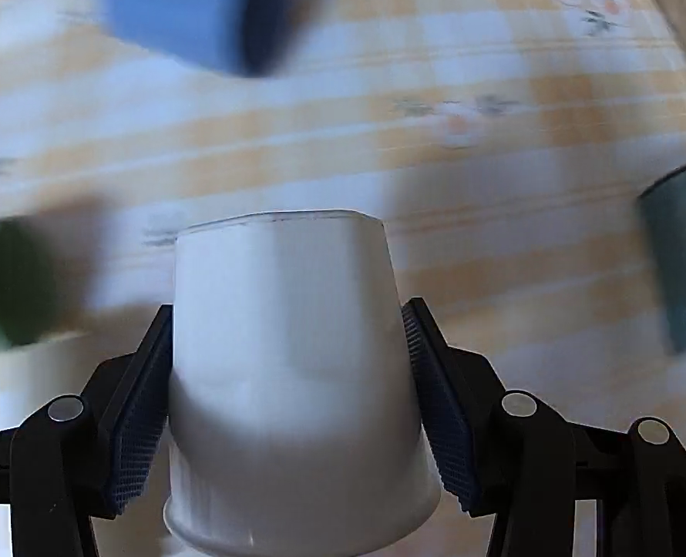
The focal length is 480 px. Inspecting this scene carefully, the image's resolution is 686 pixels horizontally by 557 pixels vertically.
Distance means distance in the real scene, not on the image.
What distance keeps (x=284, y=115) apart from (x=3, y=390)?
23.8 cm

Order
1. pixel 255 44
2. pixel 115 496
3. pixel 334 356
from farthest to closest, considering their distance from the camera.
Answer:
1. pixel 255 44
2. pixel 334 356
3. pixel 115 496

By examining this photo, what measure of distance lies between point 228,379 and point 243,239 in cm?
2.7

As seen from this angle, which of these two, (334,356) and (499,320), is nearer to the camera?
(334,356)

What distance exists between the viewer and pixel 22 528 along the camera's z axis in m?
0.047

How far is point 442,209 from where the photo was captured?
0.248 meters

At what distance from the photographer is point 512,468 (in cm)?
7.2

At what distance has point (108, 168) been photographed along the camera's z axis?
25.3 cm

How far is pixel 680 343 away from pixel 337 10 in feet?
0.970

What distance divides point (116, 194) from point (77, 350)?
9.3 cm

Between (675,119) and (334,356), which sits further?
(675,119)

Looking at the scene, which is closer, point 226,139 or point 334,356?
point 334,356

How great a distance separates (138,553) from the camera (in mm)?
213

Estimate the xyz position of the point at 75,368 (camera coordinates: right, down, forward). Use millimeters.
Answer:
(-145, 55, 232)

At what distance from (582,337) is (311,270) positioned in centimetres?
20.1

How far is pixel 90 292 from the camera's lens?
0.786 ft

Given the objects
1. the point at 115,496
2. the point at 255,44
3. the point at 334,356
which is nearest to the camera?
the point at 115,496

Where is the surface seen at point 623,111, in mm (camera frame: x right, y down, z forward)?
(188, -99, 259)

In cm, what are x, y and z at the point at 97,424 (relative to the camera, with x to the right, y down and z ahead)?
(-4.2, 2.7, 7.3)

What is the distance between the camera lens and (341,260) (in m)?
0.095

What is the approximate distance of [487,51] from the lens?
0.874 ft

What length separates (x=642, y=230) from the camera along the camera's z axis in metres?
0.245

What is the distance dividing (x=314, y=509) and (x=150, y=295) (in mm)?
190
